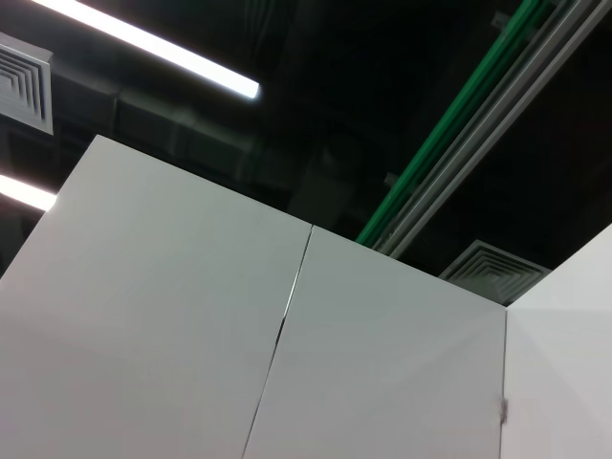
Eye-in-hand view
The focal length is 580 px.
From this vantage point, how far off is the point at (x=330, y=157)? Use feet.
The camera is 8.1 feet from the point at (x=330, y=157).
Depth of the point at (x=483, y=396) from the viewer? Use feet.
Around 3.1 feet.
What's the camera depth reading for the point at (x=450, y=388)? Use feet.
3.0 feet from the camera.
The point at (x=220, y=180) or the point at (x=111, y=389): which one is farther away from the camera?
the point at (x=220, y=180)
